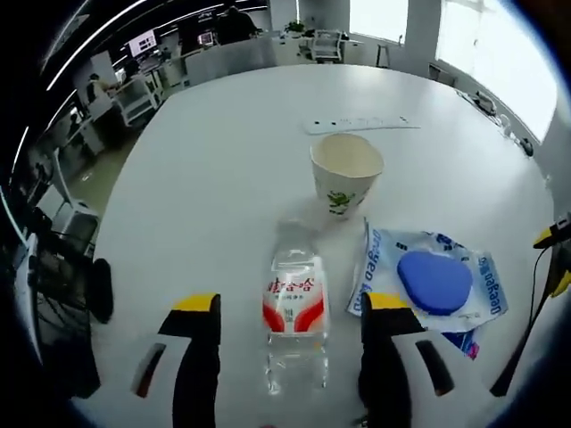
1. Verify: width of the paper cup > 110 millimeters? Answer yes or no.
No.
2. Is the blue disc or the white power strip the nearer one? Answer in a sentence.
Depth-wise, of the blue disc and the white power strip, the nearer is the blue disc.
